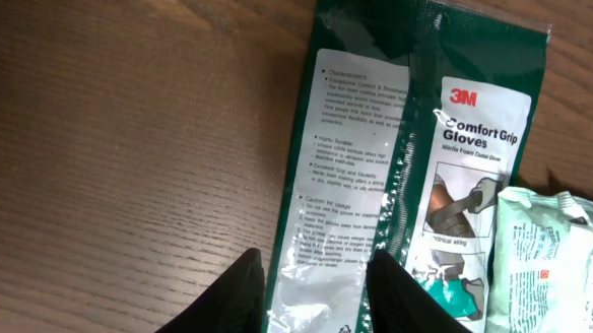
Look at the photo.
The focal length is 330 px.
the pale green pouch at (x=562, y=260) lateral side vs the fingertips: right
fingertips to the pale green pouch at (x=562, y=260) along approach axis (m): 0.067
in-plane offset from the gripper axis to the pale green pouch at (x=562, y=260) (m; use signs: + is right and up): 0.141, -0.064
